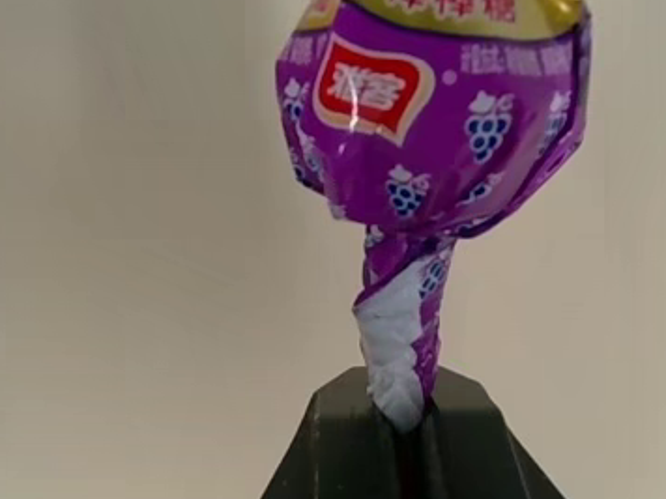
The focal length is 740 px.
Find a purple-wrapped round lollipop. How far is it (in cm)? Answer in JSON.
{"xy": [433, 66], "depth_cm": 6.7}
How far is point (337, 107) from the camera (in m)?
0.070
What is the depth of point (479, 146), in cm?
6.8
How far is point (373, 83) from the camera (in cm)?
6.9
